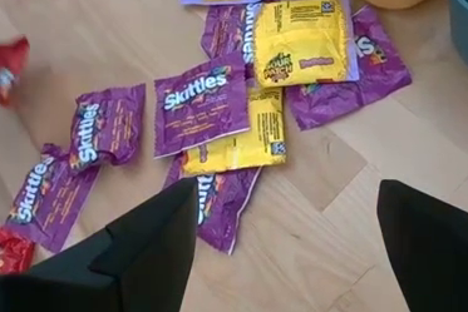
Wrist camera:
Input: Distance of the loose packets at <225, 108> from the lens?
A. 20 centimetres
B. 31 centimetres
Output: B
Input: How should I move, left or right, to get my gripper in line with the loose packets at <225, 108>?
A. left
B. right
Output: A
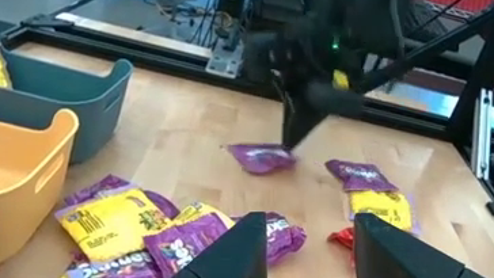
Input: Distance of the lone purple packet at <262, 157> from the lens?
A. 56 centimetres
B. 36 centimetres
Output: A
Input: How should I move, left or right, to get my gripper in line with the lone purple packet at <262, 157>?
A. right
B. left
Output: B
